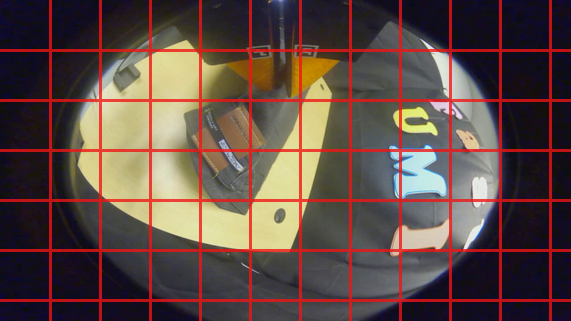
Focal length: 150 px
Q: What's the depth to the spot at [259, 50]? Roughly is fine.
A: 6 centimeters.
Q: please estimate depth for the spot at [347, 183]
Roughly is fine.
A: 64 centimeters.
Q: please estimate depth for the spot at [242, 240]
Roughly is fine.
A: 31 centimeters.
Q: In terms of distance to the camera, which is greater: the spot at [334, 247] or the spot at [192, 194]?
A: The spot at [334, 247].
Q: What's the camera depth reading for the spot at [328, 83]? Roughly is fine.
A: 128 centimeters.
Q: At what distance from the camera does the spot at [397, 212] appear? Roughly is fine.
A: 41 centimeters.
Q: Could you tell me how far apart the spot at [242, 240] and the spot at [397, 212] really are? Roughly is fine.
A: 59 centimeters.
